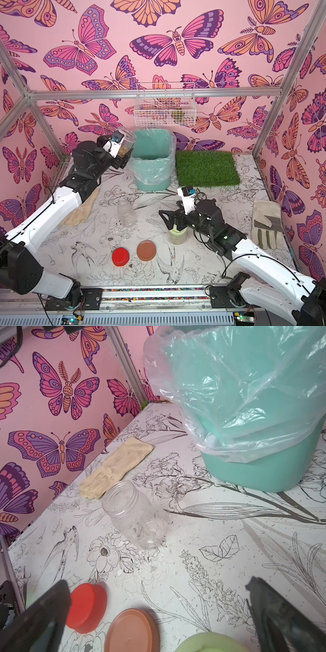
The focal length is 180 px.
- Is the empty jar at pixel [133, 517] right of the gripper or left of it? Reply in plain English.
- The empty jar at pixel [133, 517] lies to the gripper's left.
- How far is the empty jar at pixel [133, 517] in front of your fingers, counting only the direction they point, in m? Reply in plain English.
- Projected onto the approach axis, the distance from the fingertips to the empty jar at pixel [133, 517] comes to 0.179 meters.
